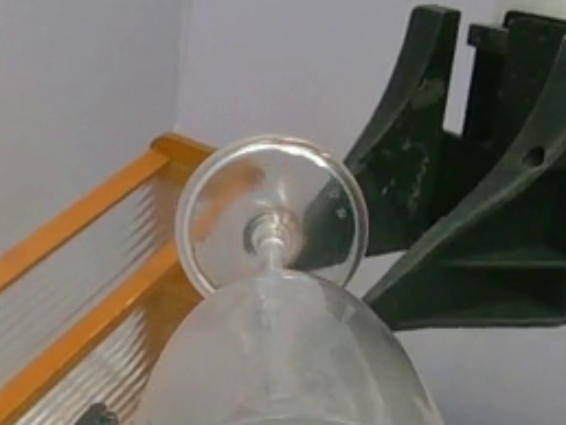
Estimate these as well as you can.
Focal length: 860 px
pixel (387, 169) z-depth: 14.2 inches
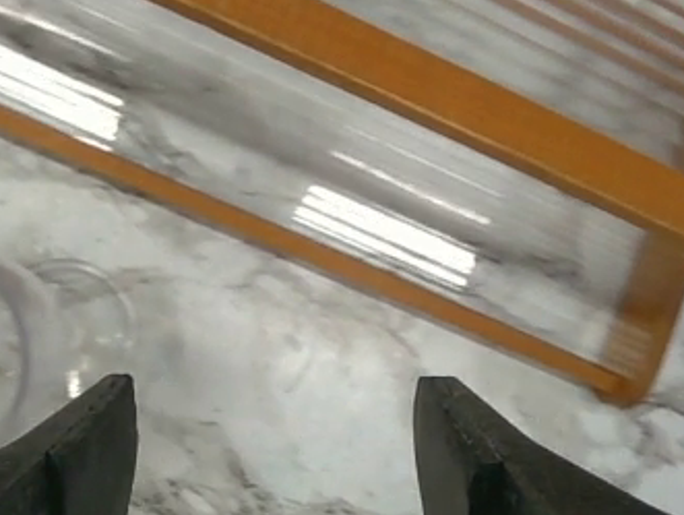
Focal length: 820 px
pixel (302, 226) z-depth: 15.6 inches
